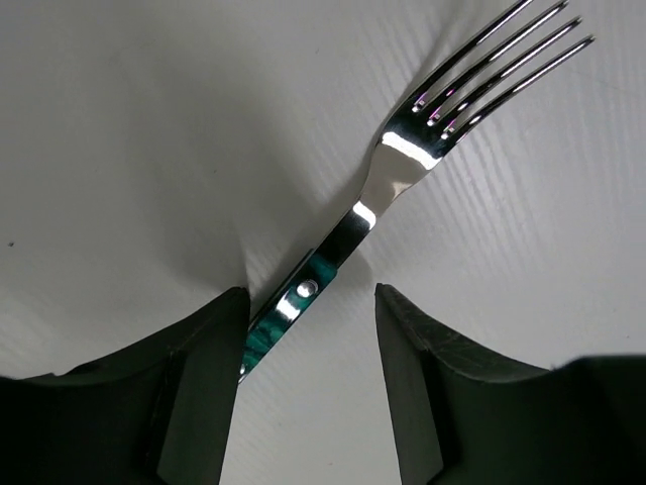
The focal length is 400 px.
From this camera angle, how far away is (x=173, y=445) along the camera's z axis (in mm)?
79

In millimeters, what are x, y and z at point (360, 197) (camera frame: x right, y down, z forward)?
(12, -17, 136)

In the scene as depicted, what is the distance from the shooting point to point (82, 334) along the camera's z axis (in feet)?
0.489

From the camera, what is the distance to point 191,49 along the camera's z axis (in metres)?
0.109

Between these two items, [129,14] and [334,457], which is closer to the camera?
[129,14]

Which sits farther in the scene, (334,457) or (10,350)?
(334,457)

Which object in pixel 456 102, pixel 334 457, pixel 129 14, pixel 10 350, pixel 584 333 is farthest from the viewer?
pixel 334 457

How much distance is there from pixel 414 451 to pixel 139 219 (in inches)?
4.22

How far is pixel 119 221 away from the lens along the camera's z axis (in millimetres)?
130

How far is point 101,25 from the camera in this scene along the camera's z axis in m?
0.104

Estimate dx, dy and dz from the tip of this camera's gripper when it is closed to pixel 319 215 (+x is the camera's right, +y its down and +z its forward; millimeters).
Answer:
(4, -27, -12)

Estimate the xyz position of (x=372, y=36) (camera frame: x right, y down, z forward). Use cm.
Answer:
(1.4, -6.1, 11.4)

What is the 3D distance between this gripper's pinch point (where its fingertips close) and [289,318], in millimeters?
14

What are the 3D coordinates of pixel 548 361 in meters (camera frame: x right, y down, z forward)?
(0.108, 0.055, 0.190)

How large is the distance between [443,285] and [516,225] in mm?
36

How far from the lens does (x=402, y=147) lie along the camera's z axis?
0.129 meters

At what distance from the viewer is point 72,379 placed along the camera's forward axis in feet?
0.196

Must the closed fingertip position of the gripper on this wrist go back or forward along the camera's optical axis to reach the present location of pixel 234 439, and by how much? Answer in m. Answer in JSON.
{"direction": "forward", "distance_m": 0.039}

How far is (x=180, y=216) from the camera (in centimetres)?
13.2

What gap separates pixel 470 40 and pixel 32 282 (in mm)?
164

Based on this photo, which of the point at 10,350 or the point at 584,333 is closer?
the point at 10,350

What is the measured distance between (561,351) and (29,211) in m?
0.226

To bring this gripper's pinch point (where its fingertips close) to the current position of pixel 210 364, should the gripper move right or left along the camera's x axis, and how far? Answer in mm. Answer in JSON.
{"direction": "left", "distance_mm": 24}

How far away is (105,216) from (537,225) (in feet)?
0.512

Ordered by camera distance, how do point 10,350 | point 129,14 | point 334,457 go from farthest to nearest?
point 334,457 > point 10,350 > point 129,14

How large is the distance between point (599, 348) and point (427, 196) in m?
0.128

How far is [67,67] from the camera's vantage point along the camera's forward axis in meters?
0.107
